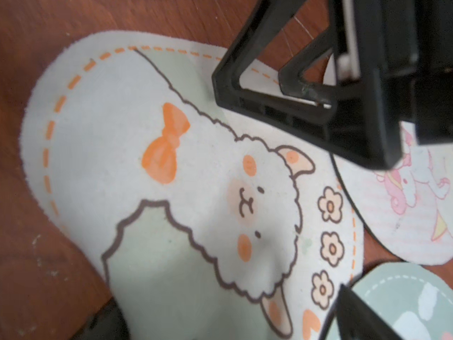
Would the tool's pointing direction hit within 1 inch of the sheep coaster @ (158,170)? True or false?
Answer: false
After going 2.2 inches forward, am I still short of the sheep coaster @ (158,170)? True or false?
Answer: false
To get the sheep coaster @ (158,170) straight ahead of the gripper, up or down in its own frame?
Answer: up
